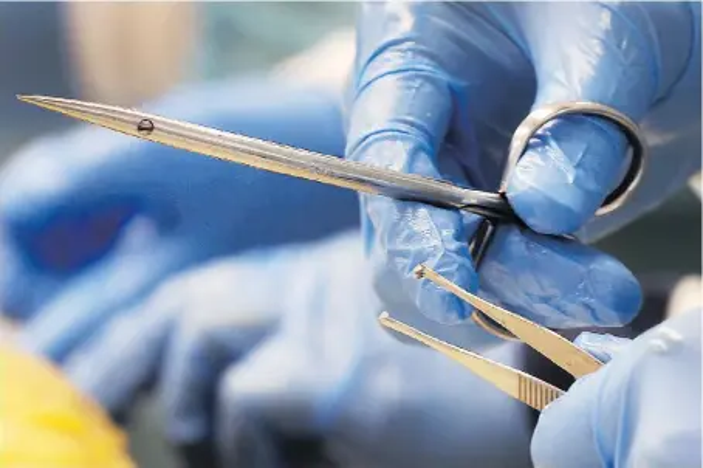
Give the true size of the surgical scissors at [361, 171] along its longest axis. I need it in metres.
About 0.150 metres

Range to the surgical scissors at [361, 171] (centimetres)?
About 34.0 centimetres

